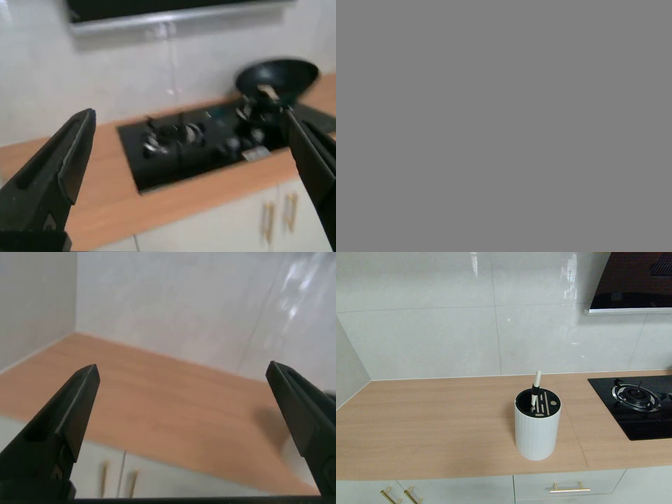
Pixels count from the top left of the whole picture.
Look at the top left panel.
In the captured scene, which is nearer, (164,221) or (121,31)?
(164,221)

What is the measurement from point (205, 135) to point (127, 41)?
425 millimetres

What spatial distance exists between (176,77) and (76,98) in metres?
0.386

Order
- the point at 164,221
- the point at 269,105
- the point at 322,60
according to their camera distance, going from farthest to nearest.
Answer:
the point at 322,60 → the point at 269,105 → the point at 164,221

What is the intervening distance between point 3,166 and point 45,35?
42.7cm

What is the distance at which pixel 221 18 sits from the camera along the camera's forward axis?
0.932 m

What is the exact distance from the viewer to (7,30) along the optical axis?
0.748m

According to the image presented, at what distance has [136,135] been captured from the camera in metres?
0.826

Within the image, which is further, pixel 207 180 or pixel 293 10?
pixel 293 10

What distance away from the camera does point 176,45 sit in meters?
0.928

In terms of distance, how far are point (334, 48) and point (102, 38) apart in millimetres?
1076

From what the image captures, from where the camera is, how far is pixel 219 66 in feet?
3.370

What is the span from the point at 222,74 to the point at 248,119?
0.943 ft

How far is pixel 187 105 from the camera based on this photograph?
101.7 cm

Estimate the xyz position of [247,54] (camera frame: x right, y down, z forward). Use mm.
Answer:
(336, -299, 1037)

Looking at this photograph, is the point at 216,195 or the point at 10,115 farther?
the point at 10,115

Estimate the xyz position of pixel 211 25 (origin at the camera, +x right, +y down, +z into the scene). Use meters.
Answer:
(0.167, -0.380, 0.934)

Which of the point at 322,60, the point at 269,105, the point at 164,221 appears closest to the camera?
the point at 164,221

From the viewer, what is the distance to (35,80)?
0.835 m

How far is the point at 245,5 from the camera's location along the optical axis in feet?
2.926

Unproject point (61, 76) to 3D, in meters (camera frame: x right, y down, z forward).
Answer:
(-0.366, -0.172, 0.855)

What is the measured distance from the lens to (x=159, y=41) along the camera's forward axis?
2.962ft

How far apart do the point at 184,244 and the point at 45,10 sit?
30.75 inches
